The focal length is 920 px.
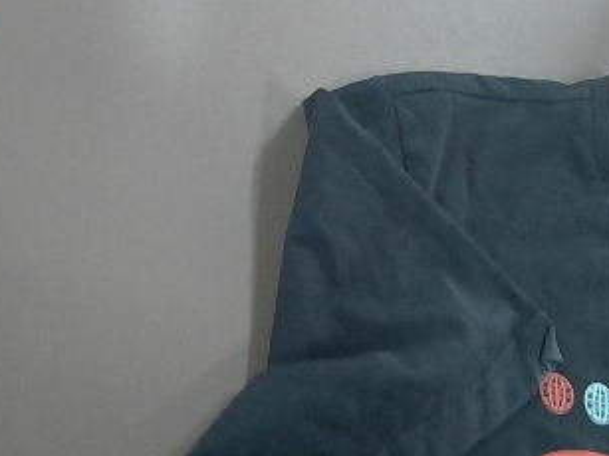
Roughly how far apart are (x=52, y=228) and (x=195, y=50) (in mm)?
110

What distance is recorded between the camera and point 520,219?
441mm

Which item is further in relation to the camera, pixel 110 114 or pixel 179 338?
pixel 110 114

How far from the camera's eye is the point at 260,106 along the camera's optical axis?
42.2 cm

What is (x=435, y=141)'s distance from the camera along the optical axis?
0.439 metres

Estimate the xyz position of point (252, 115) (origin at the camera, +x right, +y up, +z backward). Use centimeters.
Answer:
(-2.3, 5.0, -41.9)

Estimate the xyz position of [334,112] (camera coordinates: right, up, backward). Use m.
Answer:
(0.014, 0.052, -0.421)

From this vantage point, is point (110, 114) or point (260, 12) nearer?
point (110, 114)

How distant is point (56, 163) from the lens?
380mm

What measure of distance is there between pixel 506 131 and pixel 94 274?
8.46 inches

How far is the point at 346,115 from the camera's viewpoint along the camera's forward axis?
423 millimetres

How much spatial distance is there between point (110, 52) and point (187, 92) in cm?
3.7

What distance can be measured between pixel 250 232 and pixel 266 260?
0.014 metres

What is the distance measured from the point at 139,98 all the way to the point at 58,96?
0.033 m

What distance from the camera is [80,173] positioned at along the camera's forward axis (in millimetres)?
381

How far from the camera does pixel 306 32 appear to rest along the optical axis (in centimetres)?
44.8

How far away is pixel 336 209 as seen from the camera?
40.3 cm

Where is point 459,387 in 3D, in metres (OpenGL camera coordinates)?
(0.067, -0.069, -0.394)

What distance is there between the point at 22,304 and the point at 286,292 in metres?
0.103

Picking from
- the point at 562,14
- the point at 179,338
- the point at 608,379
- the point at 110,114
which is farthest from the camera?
the point at 562,14

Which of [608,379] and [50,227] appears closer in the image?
[50,227]

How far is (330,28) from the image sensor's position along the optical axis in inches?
17.86

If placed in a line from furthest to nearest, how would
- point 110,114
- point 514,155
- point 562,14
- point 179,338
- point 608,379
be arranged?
point 562,14 → point 514,155 → point 608,379 → point 110,114 → point 179,338
